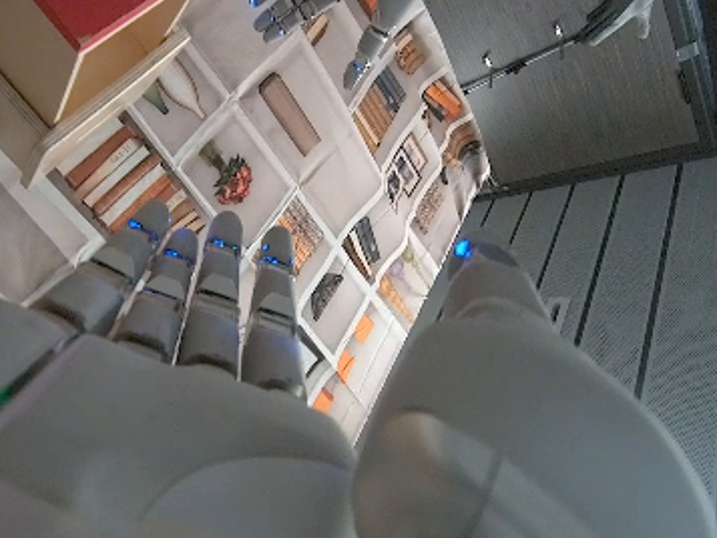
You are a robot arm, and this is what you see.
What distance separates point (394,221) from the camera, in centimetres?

111.3cm

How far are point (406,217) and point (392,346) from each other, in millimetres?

296mm

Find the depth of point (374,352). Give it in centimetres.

103.4cm

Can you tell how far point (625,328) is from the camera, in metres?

1.736m

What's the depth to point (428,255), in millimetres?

1207mm

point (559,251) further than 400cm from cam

no

